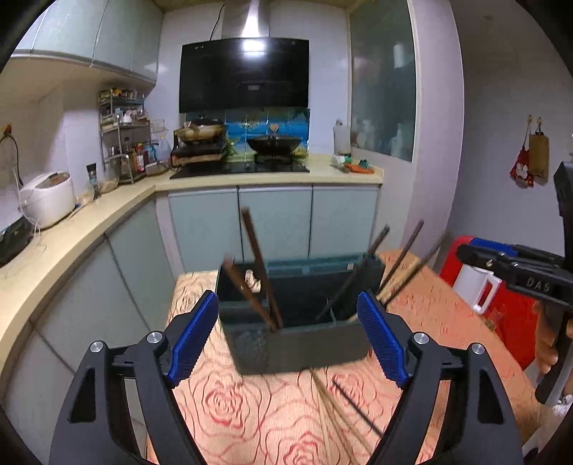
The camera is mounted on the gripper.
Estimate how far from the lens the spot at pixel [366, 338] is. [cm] 27.2
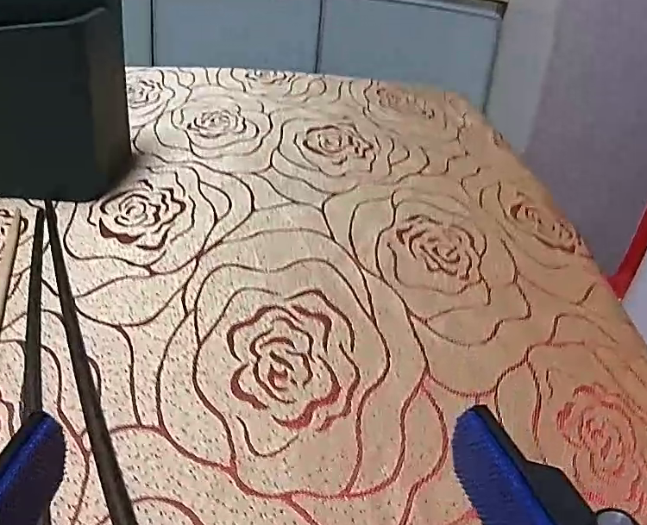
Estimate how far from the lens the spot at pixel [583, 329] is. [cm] 25.4
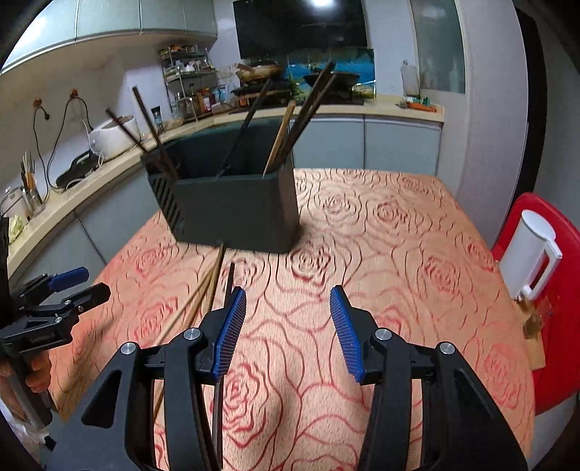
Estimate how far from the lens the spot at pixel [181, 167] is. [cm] 28.6
